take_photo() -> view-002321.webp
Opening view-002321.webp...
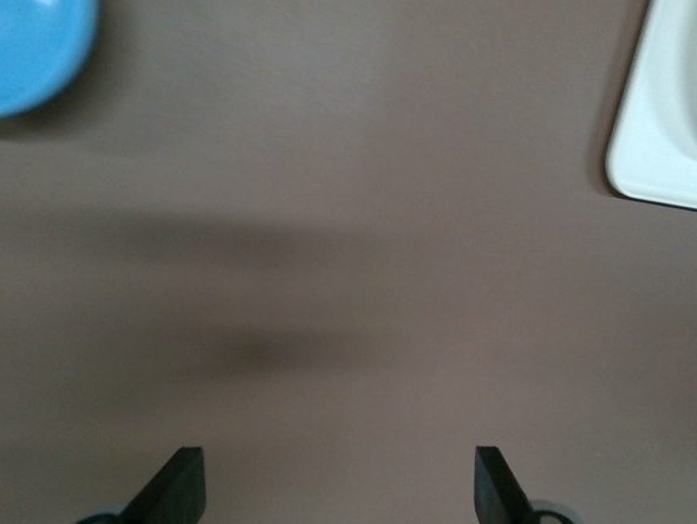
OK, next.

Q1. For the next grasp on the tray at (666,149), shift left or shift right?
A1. Right.

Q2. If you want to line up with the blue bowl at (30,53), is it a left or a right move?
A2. Left.

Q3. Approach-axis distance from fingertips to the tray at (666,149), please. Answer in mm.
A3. About 243 millimeters.

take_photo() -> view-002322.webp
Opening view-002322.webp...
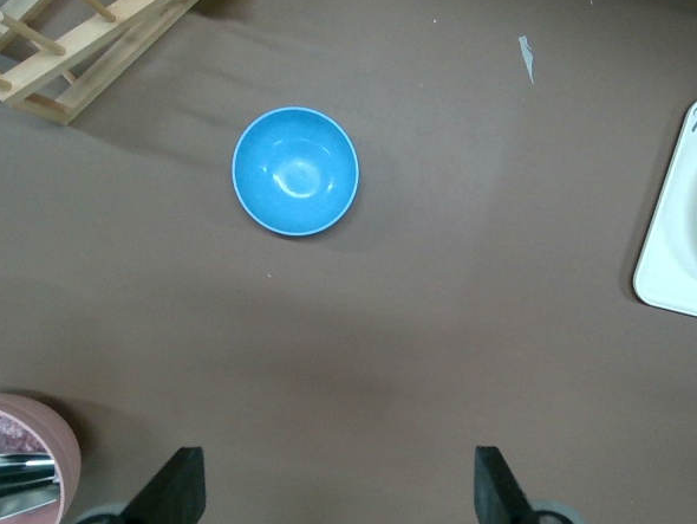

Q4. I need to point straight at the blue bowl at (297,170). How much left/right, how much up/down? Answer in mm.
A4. 74 millimeters to the left; 158 millimeters up.

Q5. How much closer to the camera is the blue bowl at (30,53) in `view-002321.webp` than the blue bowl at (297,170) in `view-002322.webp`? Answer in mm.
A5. 278 millimeters.

